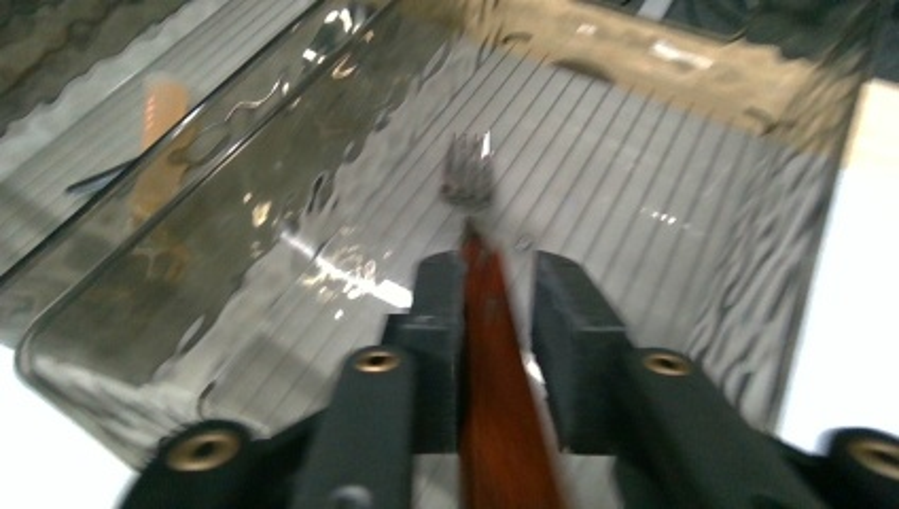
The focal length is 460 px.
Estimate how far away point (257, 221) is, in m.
0.191
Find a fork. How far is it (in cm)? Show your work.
Position in the image: (467, 174)
Endpoints: (444, 172), (492, 172)
Size in pixels = 492 − 444 = 48 px
True size ≈ 2.3 cm
Depth = focal length × true size ÷ size in pixels = 460 × 2.3 ÷ 48 = 22.0 cm
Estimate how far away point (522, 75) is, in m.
0.253
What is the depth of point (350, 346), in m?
0.182
